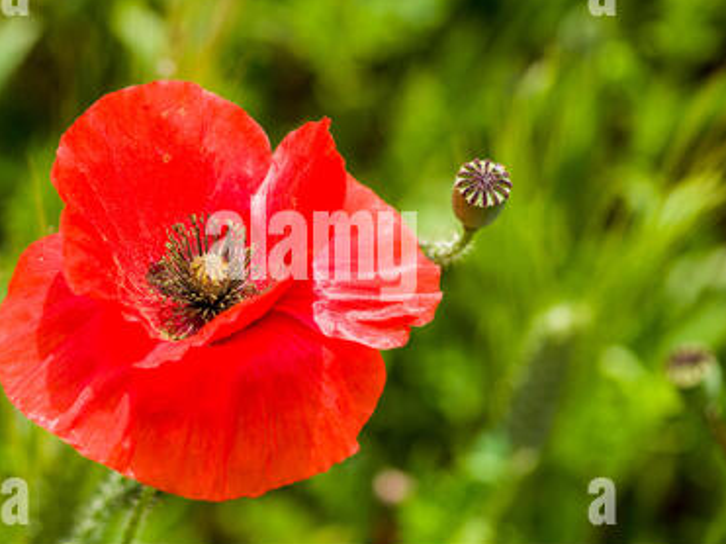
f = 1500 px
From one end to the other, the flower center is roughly 2.3 cm.
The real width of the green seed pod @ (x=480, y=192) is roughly 0.9 cm.
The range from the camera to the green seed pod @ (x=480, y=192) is 25.4 cm.
